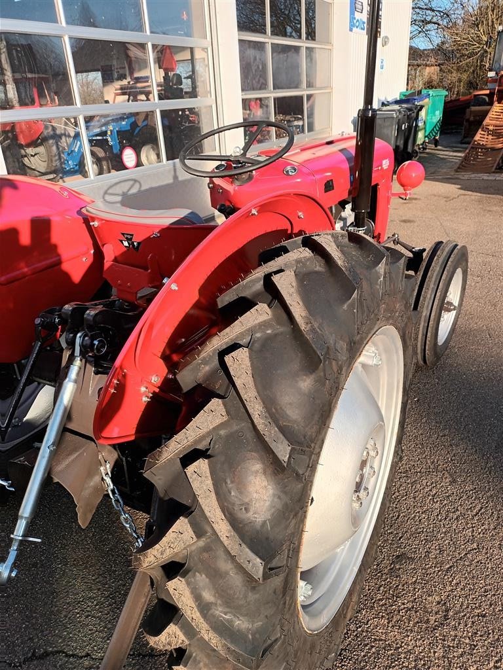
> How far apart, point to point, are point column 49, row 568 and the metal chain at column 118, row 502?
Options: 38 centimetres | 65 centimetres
65 centimetres
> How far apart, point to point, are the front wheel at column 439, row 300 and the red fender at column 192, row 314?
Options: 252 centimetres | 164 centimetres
164 centimetres
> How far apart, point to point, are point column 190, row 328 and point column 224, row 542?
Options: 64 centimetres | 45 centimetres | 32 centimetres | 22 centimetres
64 centimetres
